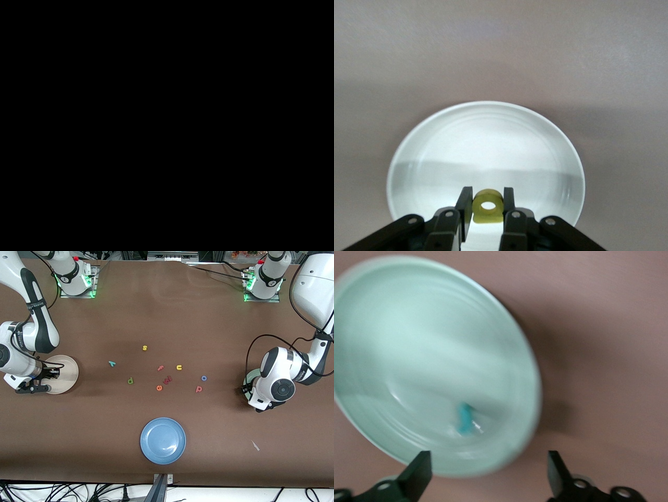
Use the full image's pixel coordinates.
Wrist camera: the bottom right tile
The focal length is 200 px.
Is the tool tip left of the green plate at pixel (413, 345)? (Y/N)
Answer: N
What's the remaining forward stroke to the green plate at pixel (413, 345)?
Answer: 26 mm
